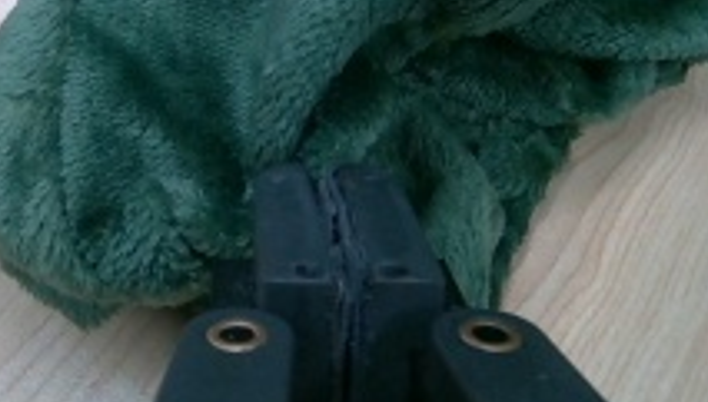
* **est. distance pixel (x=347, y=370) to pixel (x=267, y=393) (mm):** 19
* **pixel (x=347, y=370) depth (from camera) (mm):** 82
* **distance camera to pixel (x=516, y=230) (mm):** 158
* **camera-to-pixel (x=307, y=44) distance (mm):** 98
